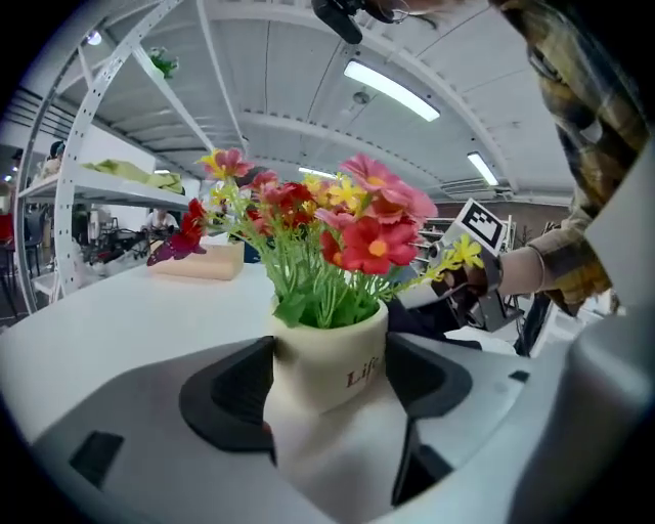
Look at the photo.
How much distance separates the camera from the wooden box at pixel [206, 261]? Roughly 30.1cm from the viewpoint.
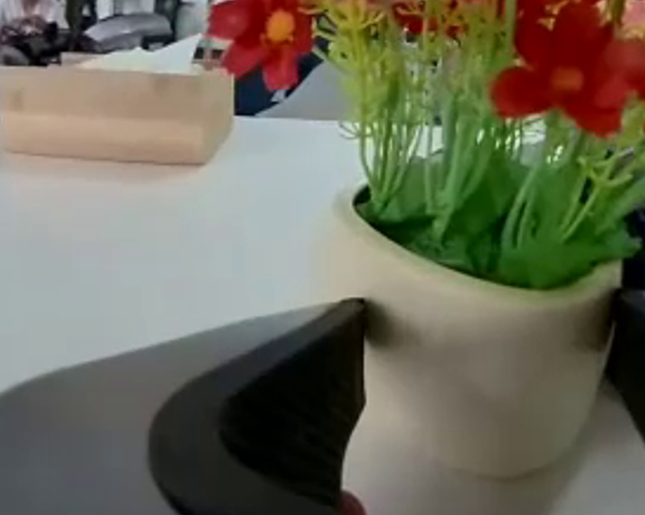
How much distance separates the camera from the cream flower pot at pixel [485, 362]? Roughly 7.7cm from the viewpoint.
